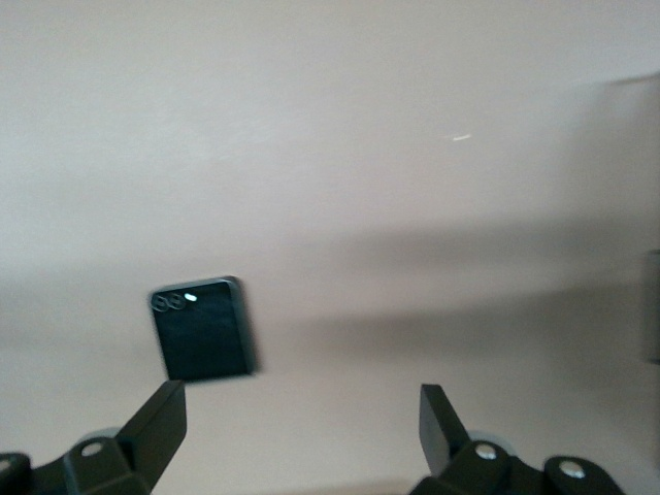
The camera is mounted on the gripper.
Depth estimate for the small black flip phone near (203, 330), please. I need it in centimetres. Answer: about 32.4 cm
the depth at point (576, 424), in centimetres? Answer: about 32.4 cm
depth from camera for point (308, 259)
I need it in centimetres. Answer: about 31.7 cm
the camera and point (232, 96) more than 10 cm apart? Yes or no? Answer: yes
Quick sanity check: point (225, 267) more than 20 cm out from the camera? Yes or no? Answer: yes
